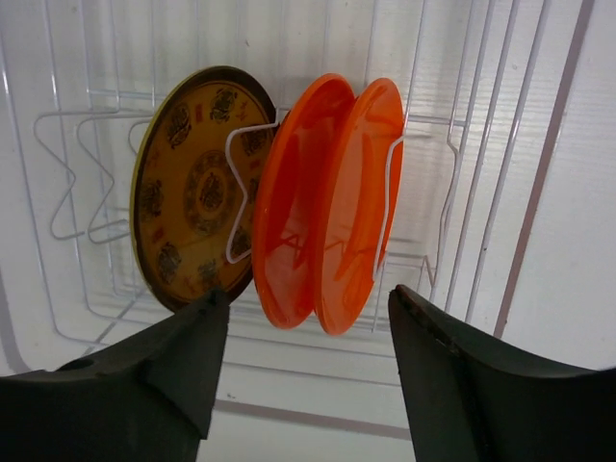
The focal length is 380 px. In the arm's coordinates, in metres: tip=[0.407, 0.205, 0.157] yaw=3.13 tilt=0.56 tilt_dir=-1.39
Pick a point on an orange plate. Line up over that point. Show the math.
Orange plate: at (283, 226)
Spot straight below the gripper: (313, 272)
Error right in the image ≈ -0.017 m
Error up in the image ≈ 0.016 m
Image right, in the arm's axes = (cos(yaw), sin(yaw)) = (cos(3.13), sin(3.13)) = (-1.000, 0.012)
Image up, in the arm's axes = (-sin(yaw), cos(yaw)) = (-0.012, -1.000)
Move = error right × image right + error up × image up = -0.017 × (-1.000, 0.012) + 0.016 × (-0.012, -1.000) = (0.017, -0.016) m
Target = tip + move = (0.407, 0.205) + (0.017, -0.016) = (0.424, 0.189) m
Length of the move = √(0.017² + (-0.016)²) = 0.023 m
Already lined up (within 0.02 m)? 0.023 ≥ 0.02, so no
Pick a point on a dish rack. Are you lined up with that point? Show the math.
Dish rack: at (89, 77)
Spot straight below the gripper: (313, 272)
Error right in the image ≈ -0.191 m
Error up in the image ≈ 0.101 m
Image right, in the arm's axes = (cos(yaw), sin(yaw)) = (cos(3.13), sin(3.13)) = (-1.000, 0.012)
Image up, in the arm's axes = (-sin(yaw), cos(yaw)) = (-0.012, -1.000)
Move = error right × image right + error up × image up = -0.191 × (-1.000, 0.012) + 0.101 × (-0.012, -1.000) = (0.190, -0.103) m
Target = tip + move = (0.407, 0.205) + (0.190, -0.103) = (0.597, 0.102) m
Length of the move = √(0.190² + (-0.103)²) = 0.216 m
Lined up (within 0.02 m)? 0.216 ≥ 0.02, so no
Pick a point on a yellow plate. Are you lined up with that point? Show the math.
Yellow plate: at (185, 192)
Spot straight below the gripper: (313, 272)
Error right in the image ≈ -0.078 m
Error up in the image ≈ 0.027 m
Image right, in the arm's axes = (cos(yaw), sin(yaw)) = (cos(3.13), sin(3.13)) = (-1.000, 0.012)
Image up, in the arm's axes = (-sin(yaw), cos(yaw)) = (-0.012, -1.000)
Move = error right × image right + error up × image up = -0.078 × (-1.000, 0.012) + 0.027 × (-0.012, -1.000) = (0.078, -0.028) m
Target = tip + move = (0.407, 0.205) + (0.078, -0.028) = (0.485, 0.177) m
Length of the move = √(0.078² + (-0.028)²) = 0.083 m
Lined up (within 0.02 m)? 0.083 ≥ 0.02, so no
